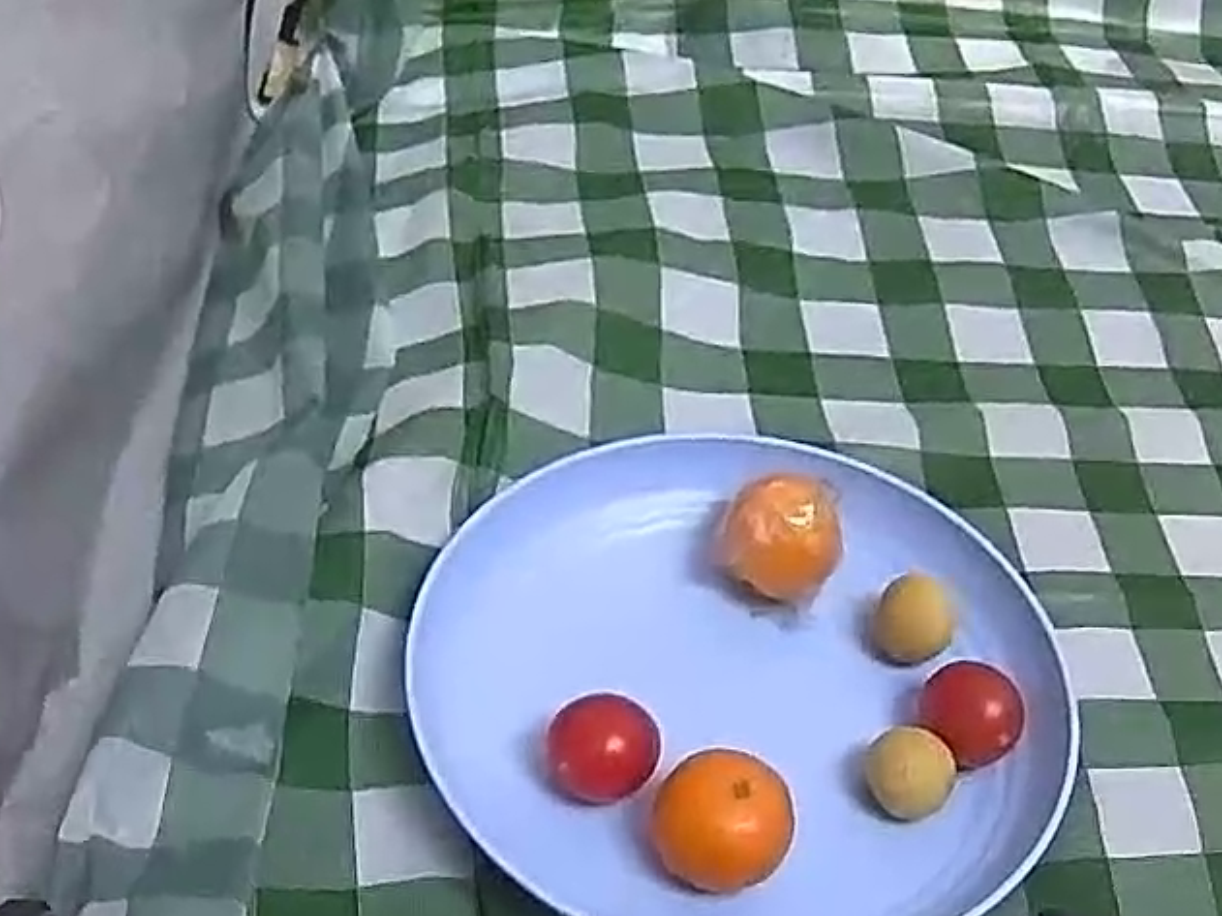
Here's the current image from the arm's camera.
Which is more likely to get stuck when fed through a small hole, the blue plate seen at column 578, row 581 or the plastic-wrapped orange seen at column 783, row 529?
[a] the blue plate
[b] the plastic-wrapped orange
[a] the blue plate
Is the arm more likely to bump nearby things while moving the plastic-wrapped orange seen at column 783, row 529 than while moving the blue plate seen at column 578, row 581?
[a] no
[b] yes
[a] no
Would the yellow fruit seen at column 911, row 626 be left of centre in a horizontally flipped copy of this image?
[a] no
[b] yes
[b] yes
